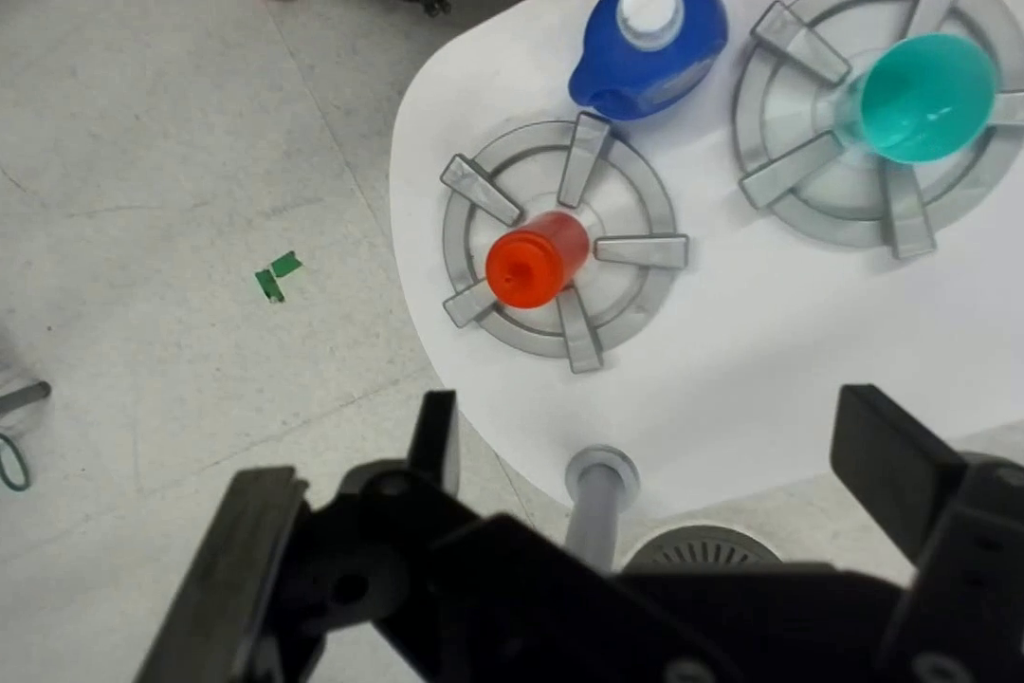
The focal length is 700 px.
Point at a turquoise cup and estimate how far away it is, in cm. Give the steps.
Position in the image: (919, 101)
Edge pixels: (881, 56), (964, 145)
Size in the image = √((964 - 881)² + (145 - 56)²) = 122 px
True size ≈ 4.8 cm
Depth = focal length × true size / size in the image = 700 × 4.8 / 122 = 27.5 cm
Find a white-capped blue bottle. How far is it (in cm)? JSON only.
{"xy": [653, 39], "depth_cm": 25.0}
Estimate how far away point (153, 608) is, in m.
1.103
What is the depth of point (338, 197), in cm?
88.5
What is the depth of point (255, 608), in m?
0.083
